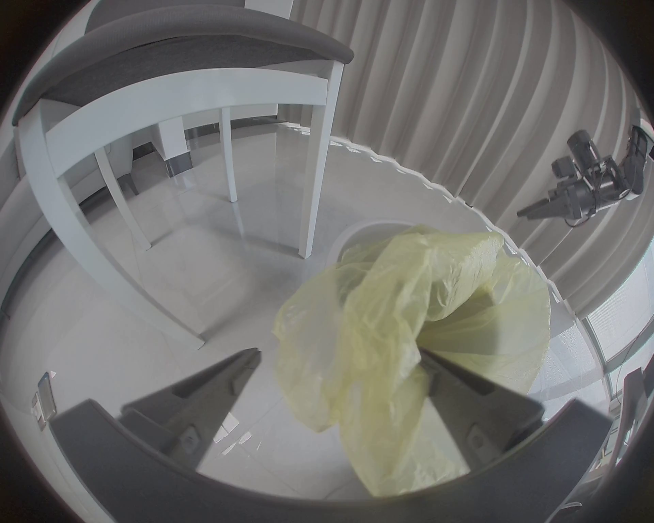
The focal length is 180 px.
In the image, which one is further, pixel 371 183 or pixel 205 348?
pixel 371 183

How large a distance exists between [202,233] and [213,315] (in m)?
0.282

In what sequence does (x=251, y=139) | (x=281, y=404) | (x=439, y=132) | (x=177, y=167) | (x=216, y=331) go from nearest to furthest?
(x=281, y=404) → (x=216, y=331) → (x=177, y=167) → (x=439, y=132) → (x=251, y=139)

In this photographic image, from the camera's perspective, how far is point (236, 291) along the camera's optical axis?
15.08 inches

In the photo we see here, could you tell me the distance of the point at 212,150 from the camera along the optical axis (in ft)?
2.963

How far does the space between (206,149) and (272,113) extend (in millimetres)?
1002

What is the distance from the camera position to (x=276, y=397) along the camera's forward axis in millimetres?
265

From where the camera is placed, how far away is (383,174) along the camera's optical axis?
1.015 m

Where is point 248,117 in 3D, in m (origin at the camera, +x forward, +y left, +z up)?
(1.314, 0.760, 1.398)

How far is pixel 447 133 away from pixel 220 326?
58.33 inches

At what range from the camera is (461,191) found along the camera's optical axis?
3.339 ft

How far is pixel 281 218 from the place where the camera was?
57.1 cm

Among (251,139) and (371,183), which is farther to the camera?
(251,139)

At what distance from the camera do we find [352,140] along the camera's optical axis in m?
1.263

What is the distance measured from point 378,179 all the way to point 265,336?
96.4 cm

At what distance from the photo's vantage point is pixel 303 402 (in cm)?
25.5

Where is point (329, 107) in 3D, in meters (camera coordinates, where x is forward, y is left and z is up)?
(0.214, -0.004, 0.236)

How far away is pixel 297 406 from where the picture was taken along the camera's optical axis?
0.255 m

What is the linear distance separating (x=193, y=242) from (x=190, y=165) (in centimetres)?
61.3

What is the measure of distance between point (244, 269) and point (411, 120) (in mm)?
1355

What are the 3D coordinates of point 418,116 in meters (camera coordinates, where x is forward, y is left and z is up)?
(0.861, -0.598, 0.953)

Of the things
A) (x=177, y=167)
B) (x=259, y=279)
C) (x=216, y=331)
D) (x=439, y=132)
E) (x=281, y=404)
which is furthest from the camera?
(x=439, y=132)

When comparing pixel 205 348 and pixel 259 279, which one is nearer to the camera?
pixel 205 348
